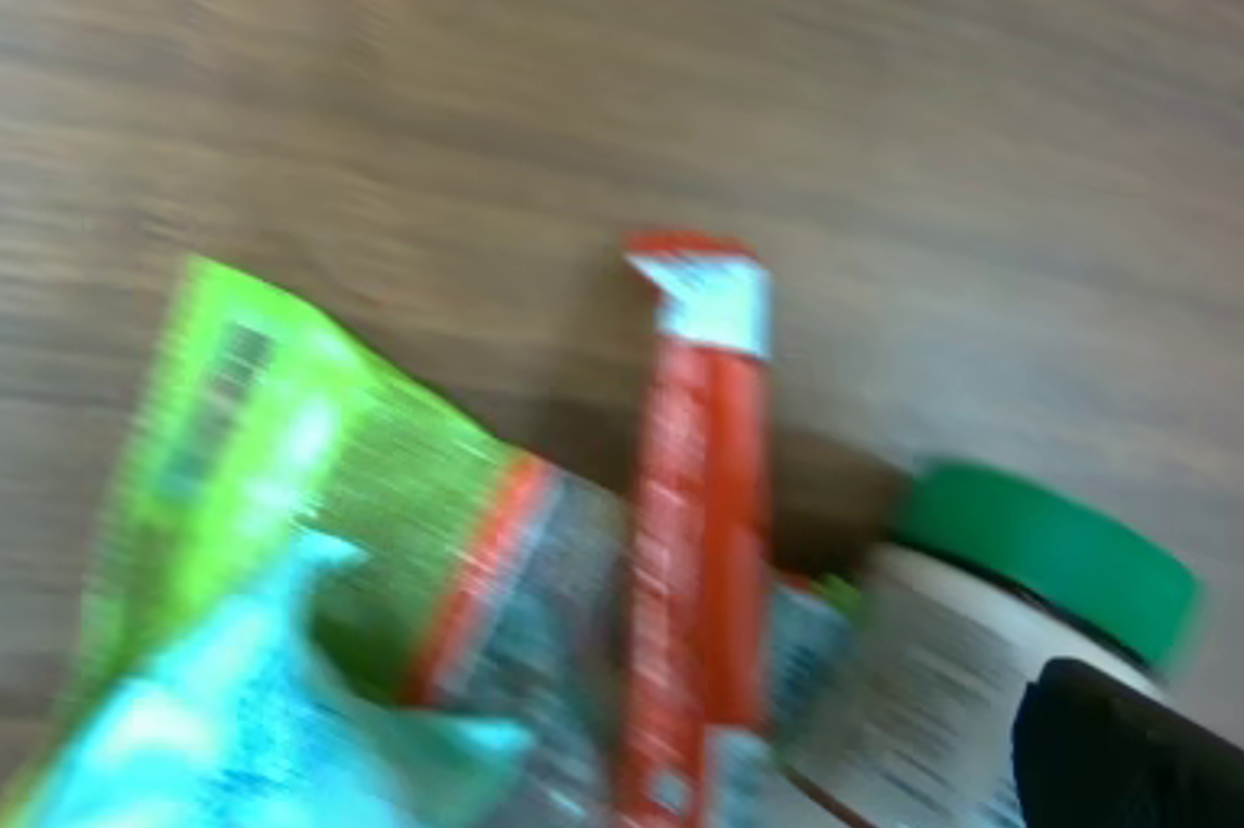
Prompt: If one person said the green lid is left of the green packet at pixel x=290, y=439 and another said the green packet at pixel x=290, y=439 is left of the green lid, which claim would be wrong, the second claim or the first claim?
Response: The first claim

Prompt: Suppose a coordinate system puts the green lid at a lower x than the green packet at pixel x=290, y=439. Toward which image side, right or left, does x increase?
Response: Left

